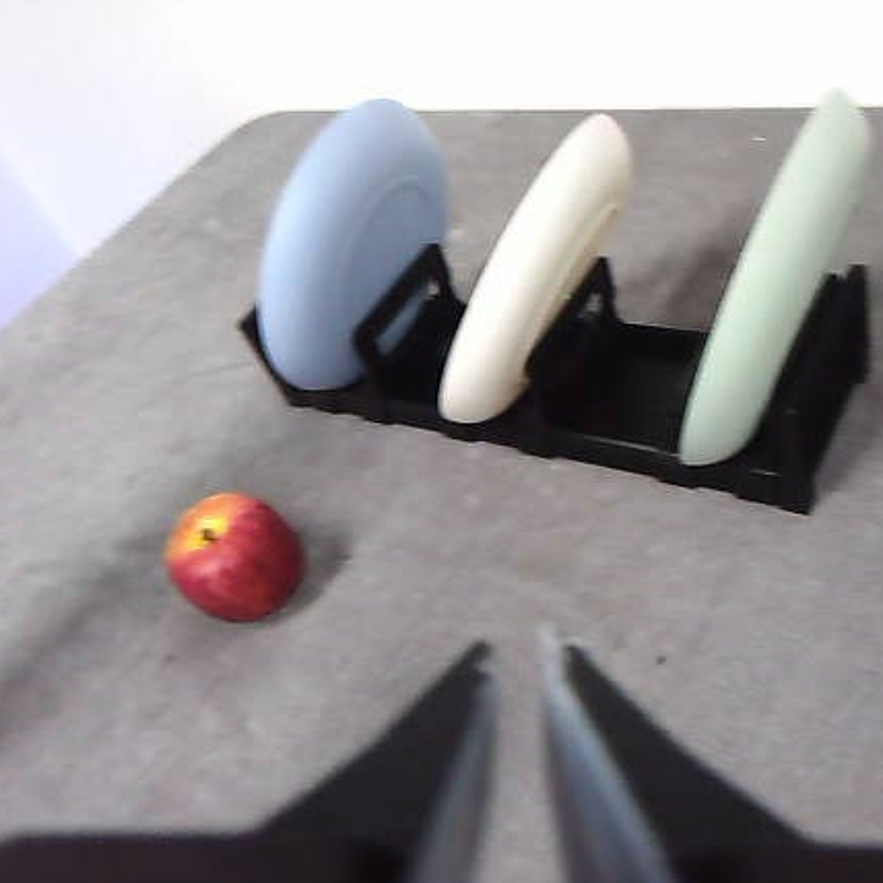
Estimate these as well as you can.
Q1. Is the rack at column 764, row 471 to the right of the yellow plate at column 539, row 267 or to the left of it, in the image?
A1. right

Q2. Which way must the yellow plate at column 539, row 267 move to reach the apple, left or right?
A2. left

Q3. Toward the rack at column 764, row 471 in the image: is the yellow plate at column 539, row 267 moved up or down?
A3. down

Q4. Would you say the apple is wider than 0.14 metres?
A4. no

